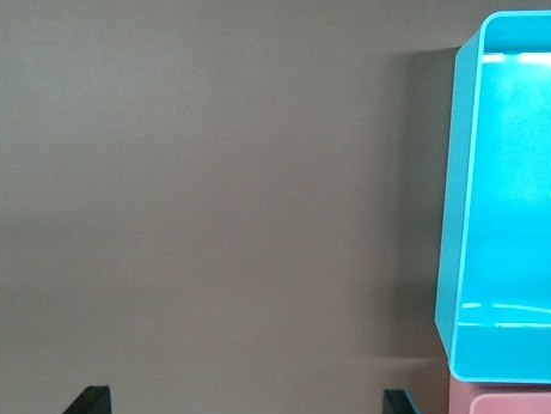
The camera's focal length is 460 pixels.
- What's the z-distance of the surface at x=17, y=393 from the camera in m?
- Roughly 0.570m.
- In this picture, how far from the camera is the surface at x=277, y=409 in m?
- Roughly 0.546m.
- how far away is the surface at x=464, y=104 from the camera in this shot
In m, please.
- Roughly 0.415m.
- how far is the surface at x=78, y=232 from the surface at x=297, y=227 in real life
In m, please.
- Roughly 0.247m.
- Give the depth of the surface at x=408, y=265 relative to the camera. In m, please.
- Roughly 0.502m.
